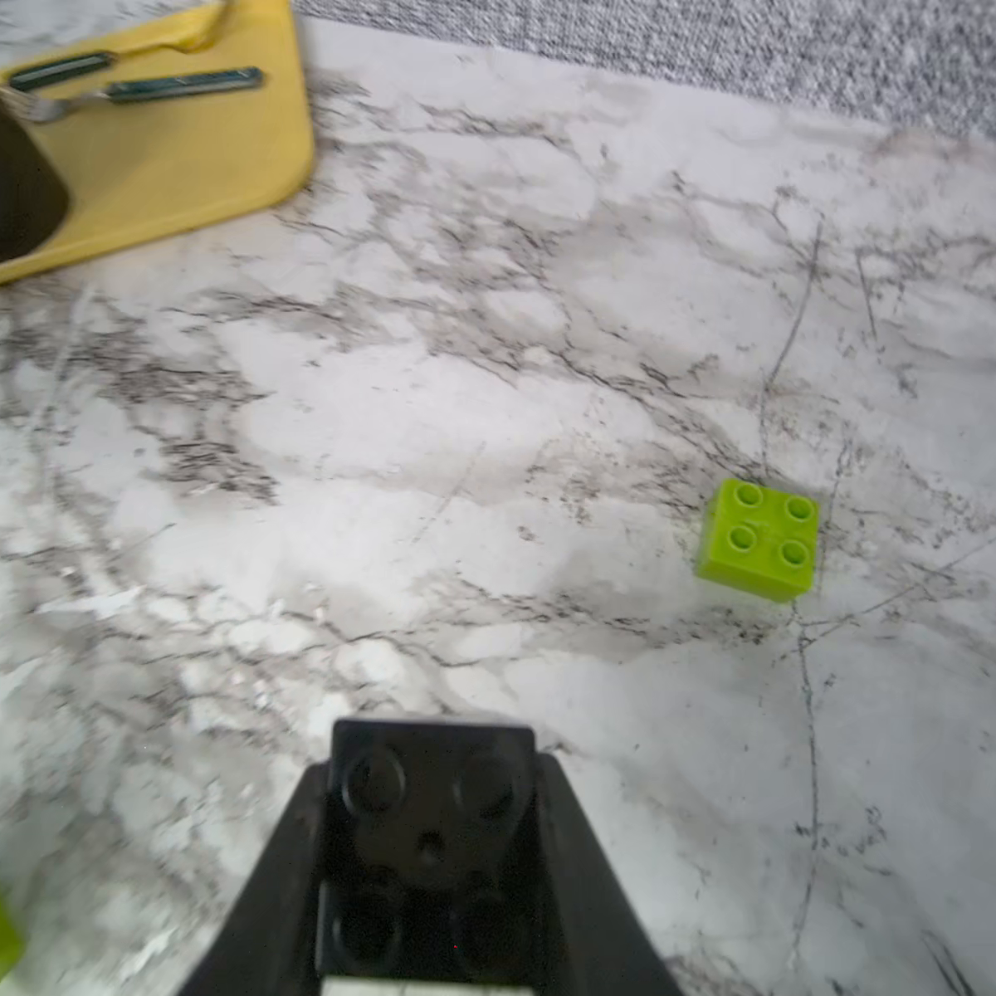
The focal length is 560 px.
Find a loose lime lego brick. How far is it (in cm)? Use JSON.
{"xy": [759, 539], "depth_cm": 19.5}
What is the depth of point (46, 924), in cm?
19.5
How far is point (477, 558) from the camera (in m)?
0.23
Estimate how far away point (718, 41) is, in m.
0.33
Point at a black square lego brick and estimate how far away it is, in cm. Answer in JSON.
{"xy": [430, 828], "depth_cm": 8.2}
